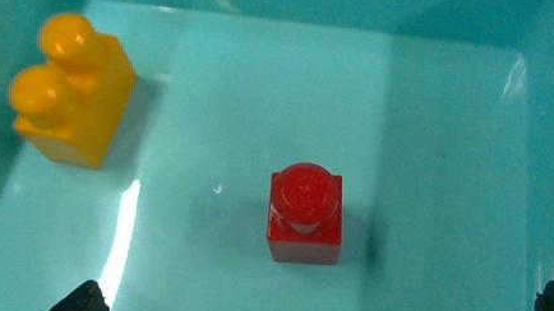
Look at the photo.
Question: aligned with the small red plastic block at (304, 231) within 1 inch? (Y/N)
Answer: N.

Question: how far forward along the gripper's pointing direction is the small red plastic block at (304, 231) relative to the finger tips
Reply in plain English.
Answer: Ignoring sideways offset, the small red plastic block at (304, 231) is ahead of the fingertips along the gripper's pointing direction by 3.8 inches.

